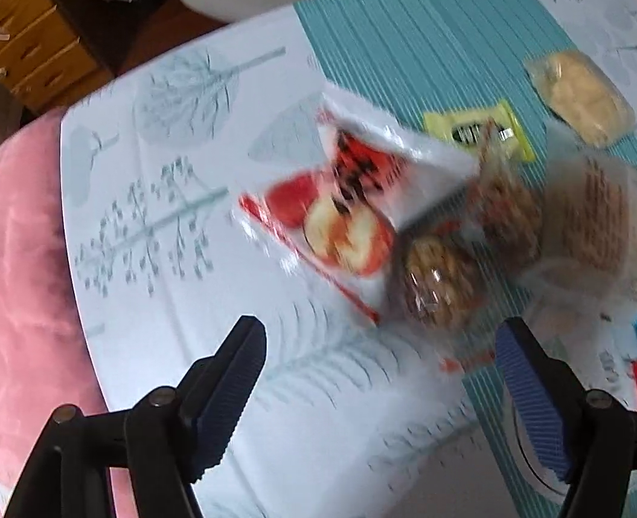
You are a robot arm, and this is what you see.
Which has the larger depth value, the spot at pixel (90, 71) or the spot at pixel (228, 233)? Answer in JSON. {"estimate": "spot at pixel (90, 71)"}
is the spot at pixel (509, 412) nearer to camera compared to the spot at pixel (416, 8)
Answer in JSON. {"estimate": true}
the depth at the spot at pixel (613, 210), in inches? Answer in JSON. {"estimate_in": 6.5}
Need depth of the spot at pixel (119, 309) from the camera. [inches] Answer in JSON. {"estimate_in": 8.9}
what's the real distance the spot at pixel (90, 71) to the spot at pixel (613, 210)
[inches] Answer in JSON. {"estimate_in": 54.4}
